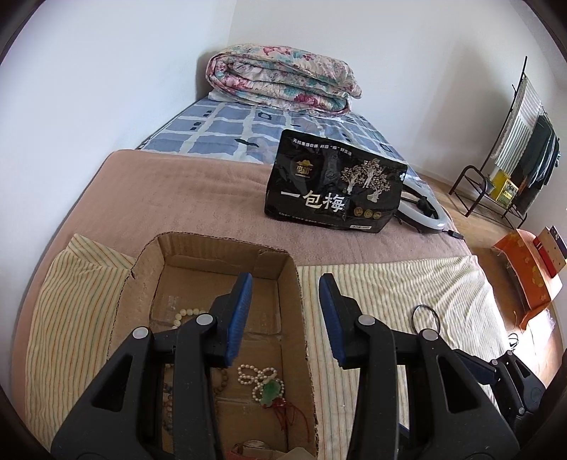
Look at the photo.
**Question:** If you stretched a string from the green pendant seen at 270,391 straight to the black snack bag seen at 337,184, how long would it be?
(A) 0.310m
(B) 0.168m
**Answer:** A

**Question:** Which object has the greater depth, the folded floral quilt seen at 283,74 or the black snack bag seen at 337,184?
(A) the folded floral quilt
(B) the black snack bag
**Answer:** A

**Question:** Compute the norm of the vector from the point at 247,143 to the open cardboard box seen at 226,241.
(A) 0.090m
(B) 0.422m
(C) 0.195m
**Answer:** B

**Question:** If I'm looking through this camera, how far away is the green pendant seen at 270,391?
(A) 0.358m
(B) 0.741m
(C) 1.531m
(D) 0.173m
**Answer:** D

**Question:** What depth would a depth sensor at the camera report for the point at 315,257?
(A) 0.123m
(B) 0.203m
(C) 0.549m
(D) 0.334m
**Answer:** D

